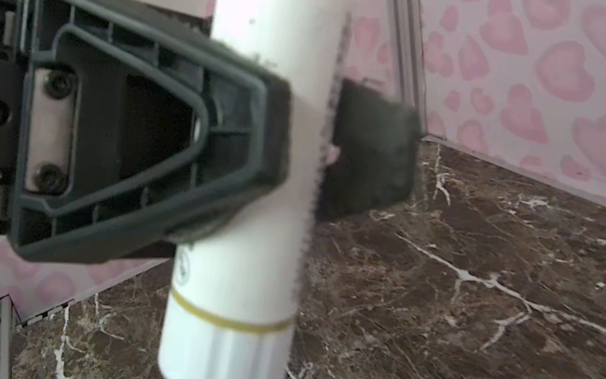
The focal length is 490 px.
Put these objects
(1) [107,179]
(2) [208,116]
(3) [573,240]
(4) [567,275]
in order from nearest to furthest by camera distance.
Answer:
(2) [208,116] < (1) [107,179] < (4) [567,275] < (3) [573,240]

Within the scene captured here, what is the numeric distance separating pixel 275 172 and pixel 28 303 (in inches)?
29.37

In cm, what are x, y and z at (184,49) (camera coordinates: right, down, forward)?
(-2.0, -2.2, 7.9)

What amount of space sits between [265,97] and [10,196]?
0.298 ft

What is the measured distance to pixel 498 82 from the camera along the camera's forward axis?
77.5 centimetres

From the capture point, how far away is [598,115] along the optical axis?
0.681 metres

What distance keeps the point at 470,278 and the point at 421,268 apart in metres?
0.048

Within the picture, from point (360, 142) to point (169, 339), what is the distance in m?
0.049

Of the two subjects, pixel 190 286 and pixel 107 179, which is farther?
pixel 107 179

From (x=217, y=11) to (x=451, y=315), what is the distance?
516mm

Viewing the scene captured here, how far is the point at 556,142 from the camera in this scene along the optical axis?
740 millimetres

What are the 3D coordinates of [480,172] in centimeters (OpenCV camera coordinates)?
(23.5, -2.7, 77.2)

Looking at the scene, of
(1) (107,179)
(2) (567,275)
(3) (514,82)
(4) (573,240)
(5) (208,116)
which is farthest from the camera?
(3) (514,82)

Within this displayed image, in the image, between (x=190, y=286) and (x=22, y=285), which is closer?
(x=190, y=286)

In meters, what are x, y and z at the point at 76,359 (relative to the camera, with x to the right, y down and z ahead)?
(-0.267, 0.188, 0.545)

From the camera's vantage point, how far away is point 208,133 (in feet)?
0.247

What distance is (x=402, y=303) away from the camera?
0.578 meters

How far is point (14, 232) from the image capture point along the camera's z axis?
10.8cm

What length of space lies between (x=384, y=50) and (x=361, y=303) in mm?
449

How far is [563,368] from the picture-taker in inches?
19.61

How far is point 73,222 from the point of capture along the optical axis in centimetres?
10.2

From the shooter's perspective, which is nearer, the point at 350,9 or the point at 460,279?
the point at 350,9

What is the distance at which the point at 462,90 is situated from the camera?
0.832 m
